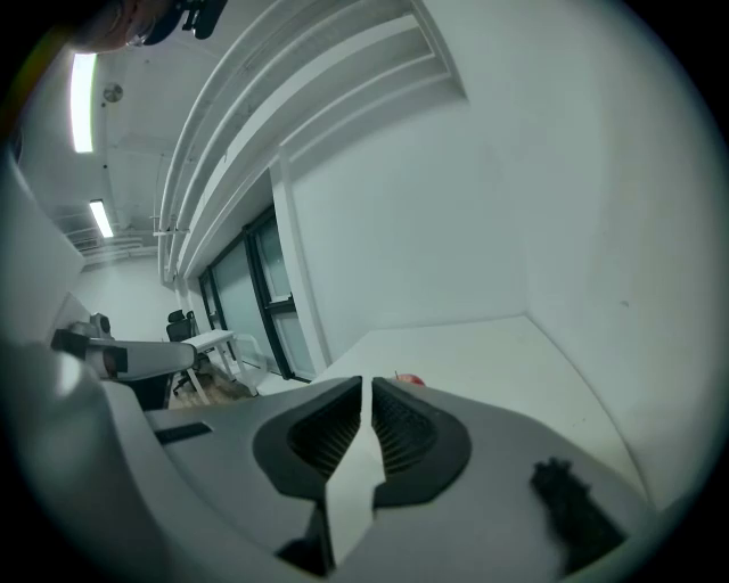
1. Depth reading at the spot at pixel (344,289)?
791 mm from the camera.
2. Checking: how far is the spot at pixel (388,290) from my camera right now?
Its depth is about 690 mm.
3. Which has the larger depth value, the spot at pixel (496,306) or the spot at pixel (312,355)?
The farther one is the spot at pixel (312,355).
